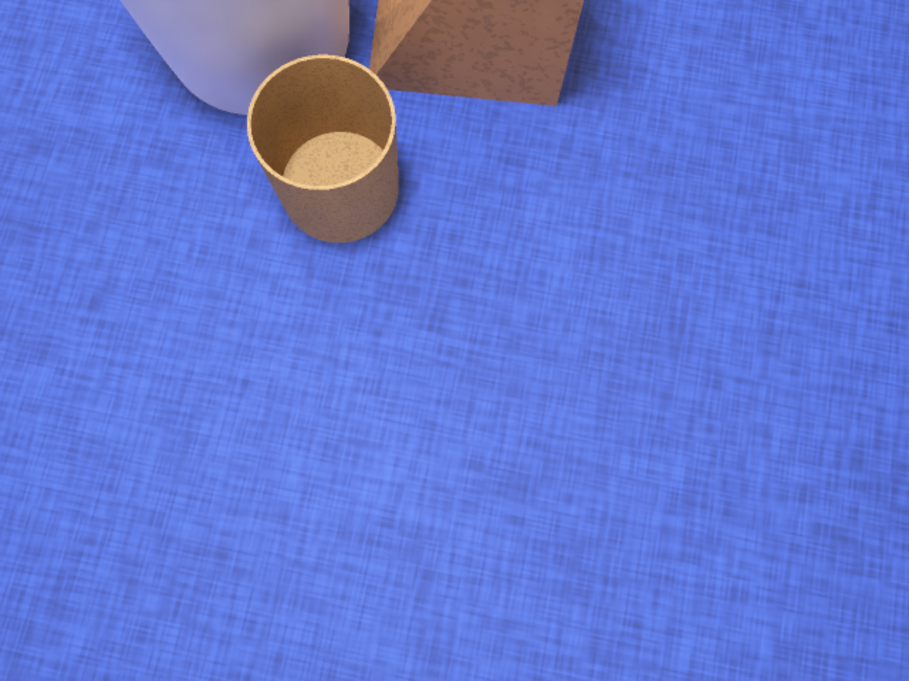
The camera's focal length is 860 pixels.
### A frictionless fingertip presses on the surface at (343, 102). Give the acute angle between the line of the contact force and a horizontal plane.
roughly 2°

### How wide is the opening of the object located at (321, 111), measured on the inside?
roughly 4.1 centimeters

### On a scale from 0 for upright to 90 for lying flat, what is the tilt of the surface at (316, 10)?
roughly 3°

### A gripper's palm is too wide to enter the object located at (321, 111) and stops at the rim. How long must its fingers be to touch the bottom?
roughly 4.4 centimeters

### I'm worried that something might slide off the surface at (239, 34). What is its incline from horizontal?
roughly 87°

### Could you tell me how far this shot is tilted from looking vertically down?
roughly 14°

